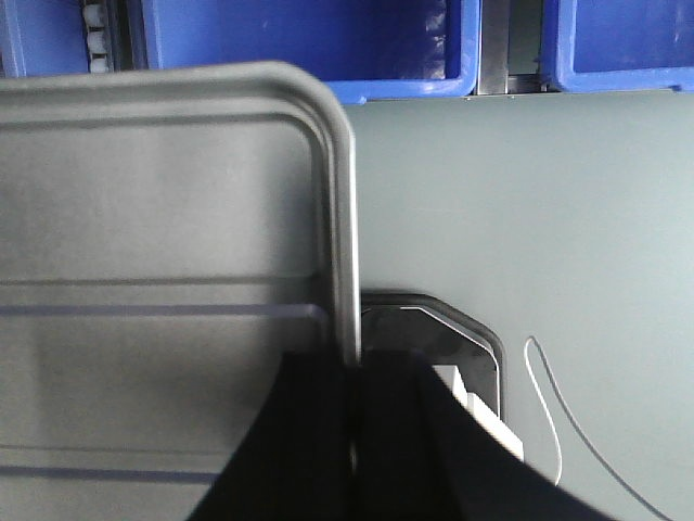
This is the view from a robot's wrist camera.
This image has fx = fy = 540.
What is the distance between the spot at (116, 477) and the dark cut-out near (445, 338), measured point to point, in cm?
About 86.0 centimeters
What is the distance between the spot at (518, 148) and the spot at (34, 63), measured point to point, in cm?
About 79.2 centimeters
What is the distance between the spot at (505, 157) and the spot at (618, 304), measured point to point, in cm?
About 31.5 centimeters
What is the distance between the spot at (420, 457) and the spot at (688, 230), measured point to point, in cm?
About 93.1 centimeters
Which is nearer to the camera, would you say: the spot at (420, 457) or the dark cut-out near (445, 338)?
The spot at (420, 457)
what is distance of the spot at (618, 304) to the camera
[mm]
About 880 millimeters
